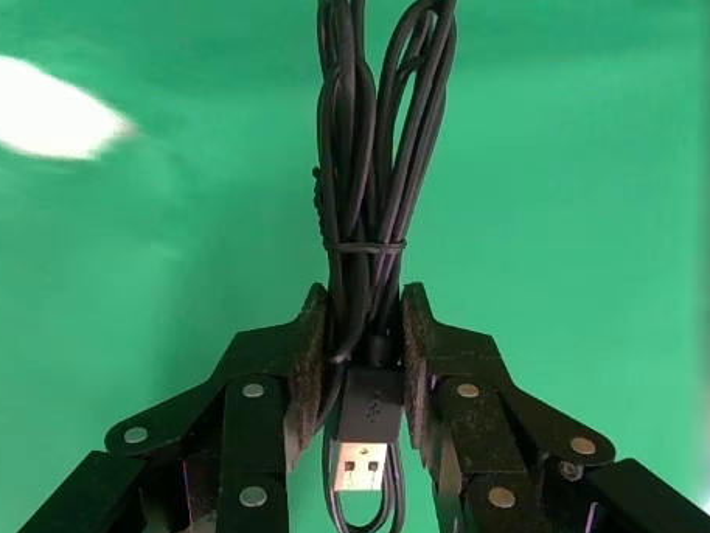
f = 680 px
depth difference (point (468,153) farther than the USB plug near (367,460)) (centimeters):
14.8
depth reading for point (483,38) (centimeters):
28.8
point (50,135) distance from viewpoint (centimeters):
23.5
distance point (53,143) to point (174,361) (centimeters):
9.3
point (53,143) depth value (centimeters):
23.6
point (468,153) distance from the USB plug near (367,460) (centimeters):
17.9
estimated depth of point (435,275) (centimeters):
29.9
